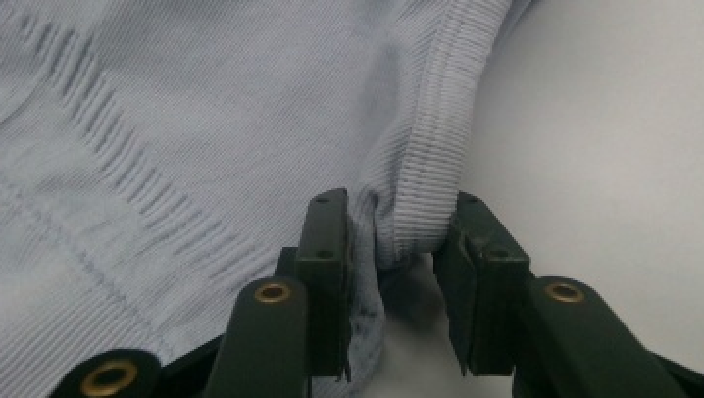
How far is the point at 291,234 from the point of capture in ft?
0.341

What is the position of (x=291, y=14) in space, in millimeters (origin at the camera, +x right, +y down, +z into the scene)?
(-21, -64, 147)

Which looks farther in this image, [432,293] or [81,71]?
[81,71]

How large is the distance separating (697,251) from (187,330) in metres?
0.128

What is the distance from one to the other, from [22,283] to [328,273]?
82 mm

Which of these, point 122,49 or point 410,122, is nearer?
point 410,122

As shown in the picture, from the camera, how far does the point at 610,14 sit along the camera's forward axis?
0.153 m

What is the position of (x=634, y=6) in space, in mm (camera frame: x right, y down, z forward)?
(104, -71, 154)

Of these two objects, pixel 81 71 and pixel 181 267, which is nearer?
pixel 181 267

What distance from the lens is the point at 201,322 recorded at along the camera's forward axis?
9.6 centimetres

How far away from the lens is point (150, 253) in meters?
0.105

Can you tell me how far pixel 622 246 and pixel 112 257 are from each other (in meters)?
0.131

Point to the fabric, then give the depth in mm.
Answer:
(138,108), 136 mm

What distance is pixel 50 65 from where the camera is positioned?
149 mm

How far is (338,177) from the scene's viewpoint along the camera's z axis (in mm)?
110

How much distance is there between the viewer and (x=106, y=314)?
0.319ft

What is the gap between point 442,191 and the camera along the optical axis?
81mm
